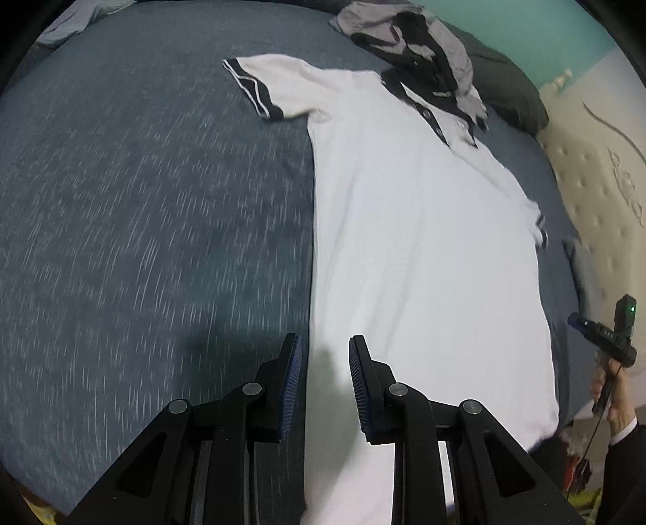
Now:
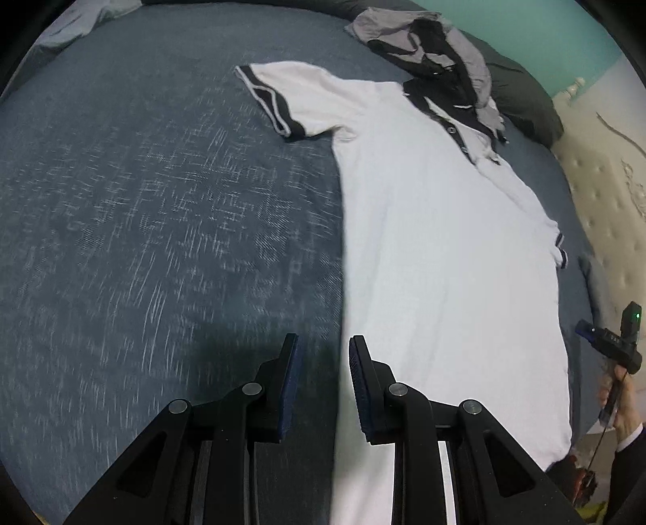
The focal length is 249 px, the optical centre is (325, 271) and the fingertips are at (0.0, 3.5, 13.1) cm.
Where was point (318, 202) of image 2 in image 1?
[292, 172]
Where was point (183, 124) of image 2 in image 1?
[177, 110]
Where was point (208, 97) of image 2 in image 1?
[198, 86]
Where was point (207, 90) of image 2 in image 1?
[198, 81]
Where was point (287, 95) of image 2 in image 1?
[268, 84]
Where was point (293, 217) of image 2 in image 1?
[270, 183]
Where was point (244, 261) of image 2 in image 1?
[227, 220]
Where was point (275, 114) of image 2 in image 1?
[257, 100]
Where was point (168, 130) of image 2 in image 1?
[164, 115]
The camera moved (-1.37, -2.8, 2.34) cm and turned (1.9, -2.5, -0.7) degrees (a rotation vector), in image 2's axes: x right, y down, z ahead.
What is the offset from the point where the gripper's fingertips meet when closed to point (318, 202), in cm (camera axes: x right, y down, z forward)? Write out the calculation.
Same point in image 1: (292, 172)
Lens distortion: too large to triangulate
Depth ≈ 19.1 cm
Right of the camera = (x − centre x) × depth / focal length = (318 − 325) × 19.1 / 249 = -0.5 cm
Down from the camera = (y − centre y) × depth / focal length = (202 − 271) × 19.1 / 249 = -5.3 cm
Offset = (right, down, depth) − fingertips = (-0.5, -5.3, 19.1) − (0.0, 3.5, 13.1) = (-0.5, -8.8, 6.0) cm
Between the fingers? no
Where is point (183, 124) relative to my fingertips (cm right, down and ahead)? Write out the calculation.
Same point in image 1: (177, 110)
Lens distortion: too large to triangulate
Depth ≈ 16.6 cm
Right of the camera ≈ -12.6 cm
Down from the camera ≈ -13.1 cm
Offset = (right, down, depth) − fingertips = (-12.6, -13.1, 16.6) − (0.0, 3.5, 13.1) = (-12.6, -16.6, 3.5) cm
Between the fingers? no
